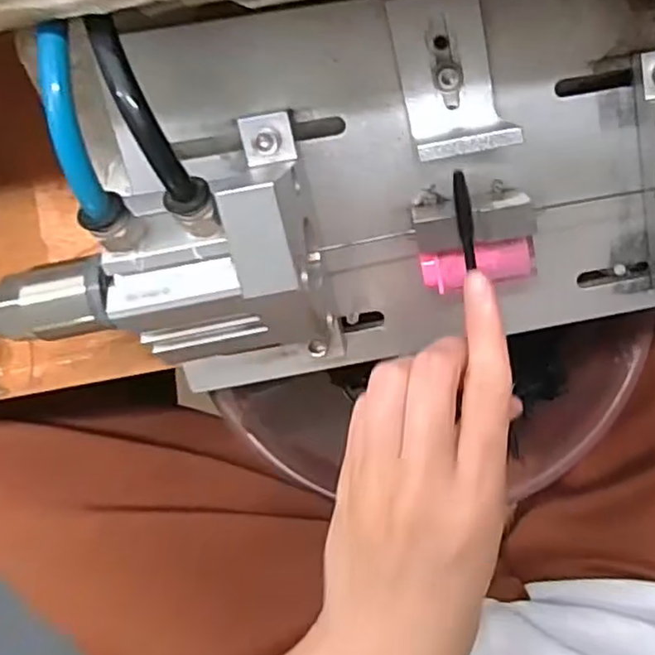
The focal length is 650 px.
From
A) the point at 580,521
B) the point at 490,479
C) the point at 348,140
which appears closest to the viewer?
the point at 490,479

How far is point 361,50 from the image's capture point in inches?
10.03

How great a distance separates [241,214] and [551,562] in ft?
1.173

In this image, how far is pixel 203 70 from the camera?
26.6 centimetres

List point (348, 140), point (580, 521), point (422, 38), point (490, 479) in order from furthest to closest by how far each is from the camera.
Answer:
point (580, 521), point (348, 140), point (422, 38), point (490, 479)

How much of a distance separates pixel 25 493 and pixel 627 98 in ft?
1.331

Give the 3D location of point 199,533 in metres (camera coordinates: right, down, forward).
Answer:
(-0.078, 0.132, 0.482)

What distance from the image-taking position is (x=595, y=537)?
0.439 meters

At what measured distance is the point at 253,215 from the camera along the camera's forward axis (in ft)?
0.717

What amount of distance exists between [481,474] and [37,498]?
12.50 inches

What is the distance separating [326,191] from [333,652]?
0.175m

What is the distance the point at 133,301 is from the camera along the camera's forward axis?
239 mm

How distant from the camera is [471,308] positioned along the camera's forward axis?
0.774 feet

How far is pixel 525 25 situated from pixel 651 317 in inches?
11.89

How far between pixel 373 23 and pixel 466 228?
93 millimetres

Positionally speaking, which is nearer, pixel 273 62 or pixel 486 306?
pixel 486 306

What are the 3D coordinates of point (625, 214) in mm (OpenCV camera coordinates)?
(136, -51, 271)

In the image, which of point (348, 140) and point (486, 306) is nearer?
point (486, 306)

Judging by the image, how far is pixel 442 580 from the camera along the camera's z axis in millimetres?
224

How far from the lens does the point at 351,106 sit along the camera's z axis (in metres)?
0.265

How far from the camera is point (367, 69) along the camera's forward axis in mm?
257

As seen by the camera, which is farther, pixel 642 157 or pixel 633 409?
pixel 633 409

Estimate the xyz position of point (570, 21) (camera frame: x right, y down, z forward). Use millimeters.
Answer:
(101, -129, 244)
